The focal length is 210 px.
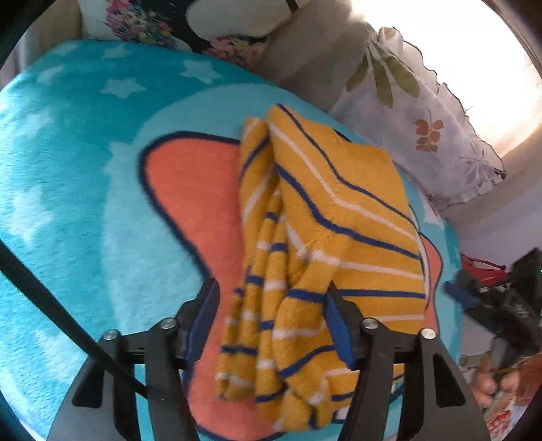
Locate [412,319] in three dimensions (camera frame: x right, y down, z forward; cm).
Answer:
(13.2, 8.4, 14.4)

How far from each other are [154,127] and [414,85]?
34.9 cm

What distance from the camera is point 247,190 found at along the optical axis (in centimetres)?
15.8

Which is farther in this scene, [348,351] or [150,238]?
[150,238]

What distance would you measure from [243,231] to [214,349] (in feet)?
0.283

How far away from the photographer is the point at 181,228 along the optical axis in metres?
0.142

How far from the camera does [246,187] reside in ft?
0.524

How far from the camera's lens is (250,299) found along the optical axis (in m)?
0.121

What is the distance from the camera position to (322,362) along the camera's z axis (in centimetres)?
9.9

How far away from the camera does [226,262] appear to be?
0.487ft

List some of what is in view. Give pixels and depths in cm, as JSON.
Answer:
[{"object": "bunched sleeve", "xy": [271, 322], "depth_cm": 10.4}]

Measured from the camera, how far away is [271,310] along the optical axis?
106 mm

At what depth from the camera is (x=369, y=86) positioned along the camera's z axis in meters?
0.244

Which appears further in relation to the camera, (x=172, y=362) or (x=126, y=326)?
(x=126, y=326)

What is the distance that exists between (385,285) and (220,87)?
0.278 metres

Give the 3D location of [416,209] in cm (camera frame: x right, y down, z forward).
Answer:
(31.2, -3.9, 35.6)

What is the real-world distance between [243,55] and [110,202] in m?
0.267
